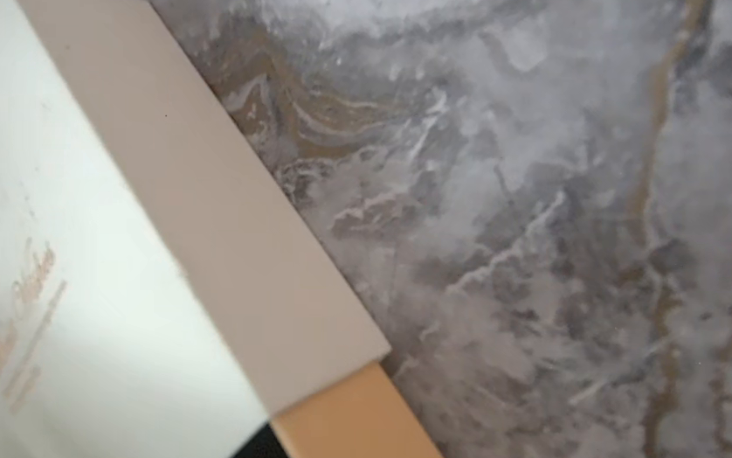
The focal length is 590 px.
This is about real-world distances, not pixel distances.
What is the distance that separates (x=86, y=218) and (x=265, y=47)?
0.047 meters

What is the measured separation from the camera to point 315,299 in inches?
3.96

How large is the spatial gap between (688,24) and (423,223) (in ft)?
0.143

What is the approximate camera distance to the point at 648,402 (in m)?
0.087

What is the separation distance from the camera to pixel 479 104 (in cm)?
9.6

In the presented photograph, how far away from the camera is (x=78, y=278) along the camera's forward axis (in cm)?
9.6

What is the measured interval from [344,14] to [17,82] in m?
0.059

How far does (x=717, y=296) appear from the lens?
0.271ft

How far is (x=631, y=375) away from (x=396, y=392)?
0.035 meters

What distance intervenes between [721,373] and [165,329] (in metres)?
0.077

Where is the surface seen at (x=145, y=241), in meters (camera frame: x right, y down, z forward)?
(-0.034, 0.002, 0.085)

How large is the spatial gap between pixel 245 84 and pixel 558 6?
0.060m

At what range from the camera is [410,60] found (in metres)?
0.101

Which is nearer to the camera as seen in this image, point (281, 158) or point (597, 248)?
point (597, 248)

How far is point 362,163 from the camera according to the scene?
10.7cm

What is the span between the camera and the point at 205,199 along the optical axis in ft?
0.321

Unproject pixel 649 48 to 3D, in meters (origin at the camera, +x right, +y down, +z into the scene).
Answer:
(0.036, -0.022, 0.085)

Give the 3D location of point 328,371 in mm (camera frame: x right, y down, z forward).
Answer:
(-6, 21, 90)

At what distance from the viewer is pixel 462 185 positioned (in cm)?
9.8
